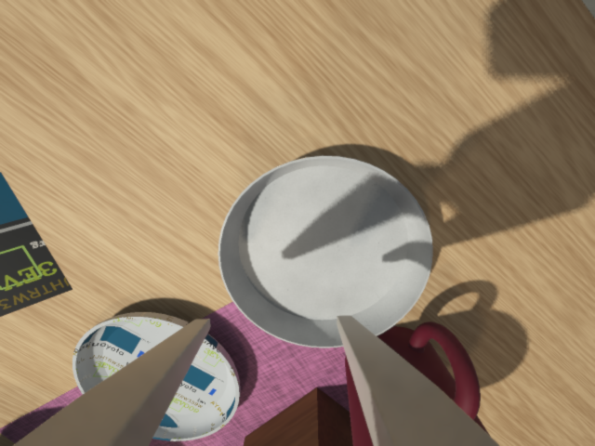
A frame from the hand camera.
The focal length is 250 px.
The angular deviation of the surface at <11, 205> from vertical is 59°.
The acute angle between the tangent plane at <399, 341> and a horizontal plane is 88°.
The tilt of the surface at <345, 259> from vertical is 90°.
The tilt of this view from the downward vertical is 19°.
